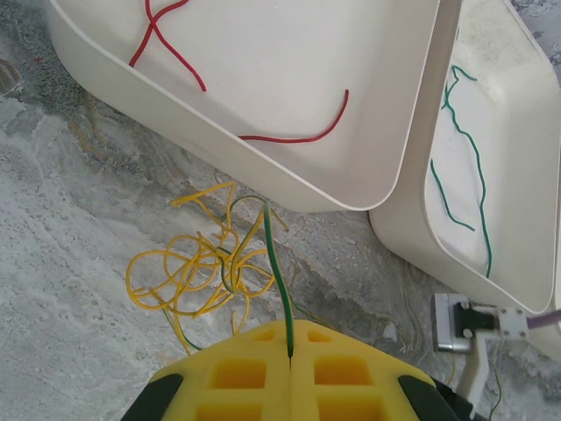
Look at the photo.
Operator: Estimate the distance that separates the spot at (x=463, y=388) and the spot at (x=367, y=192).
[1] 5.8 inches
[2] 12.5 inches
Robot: [1]
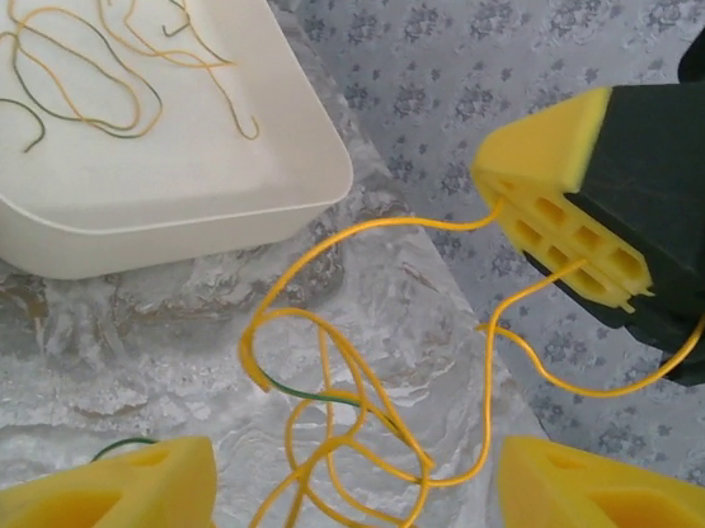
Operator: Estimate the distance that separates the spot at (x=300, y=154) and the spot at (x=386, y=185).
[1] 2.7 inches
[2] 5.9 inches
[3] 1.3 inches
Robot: [2]
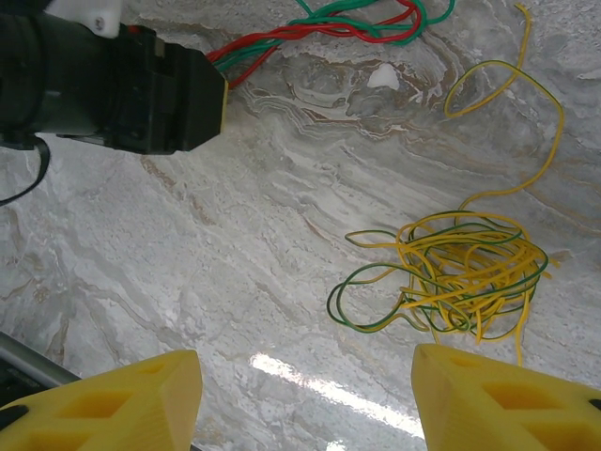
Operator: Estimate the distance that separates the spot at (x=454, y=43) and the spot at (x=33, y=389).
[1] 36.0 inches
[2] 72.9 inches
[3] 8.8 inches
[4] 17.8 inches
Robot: [4]
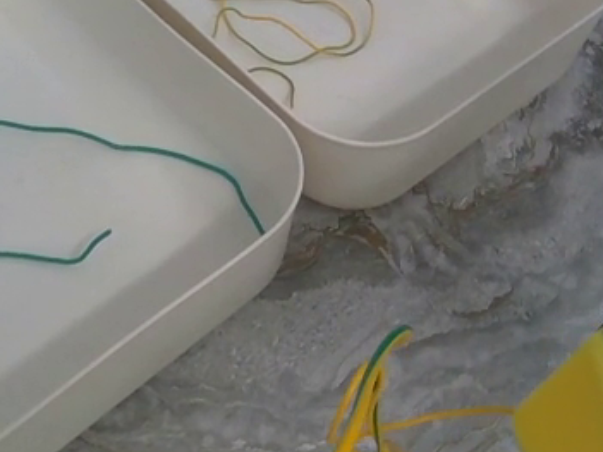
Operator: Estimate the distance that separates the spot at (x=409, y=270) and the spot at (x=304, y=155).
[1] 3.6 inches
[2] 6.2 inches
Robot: [1]
